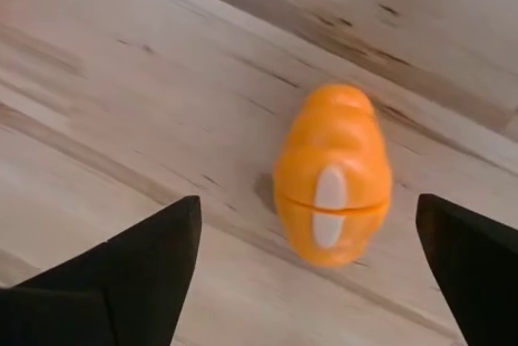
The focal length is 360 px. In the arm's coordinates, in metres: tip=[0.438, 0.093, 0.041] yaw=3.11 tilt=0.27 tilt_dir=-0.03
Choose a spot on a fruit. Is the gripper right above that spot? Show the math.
Fruit: pixel (333, 174)
Where the gripper would land: (320, 192)
Gap right in the image ≈ 0.004 m
Gap up in the image ≈ 0.006 m
Image right, in the arm's axes = (cos(yaw), sin(yaw)) = (cos(3.11), sin(3.11)) = (-1.000, 0.032)
Image up, in the arm's axes = (-sin(yaw), cos(yaw)) = (-0.032, -1.000)
Move = gap right * image right + gap up * image up = 0.004 * (-1.000, 0.032) + 0.006 * (-0.032, -1.000) = (-0.004, -0.006) m
Target = tip + move = (0.438, 0.093) + (-0.004, -0.006) = (0.434, 0.087) m
Length of the move = sqrt((-0.004)^2 + (-0.006)^2) = 0.007 m
Lined up (within 0.02 m)? 0.007 < 0.02, so yes
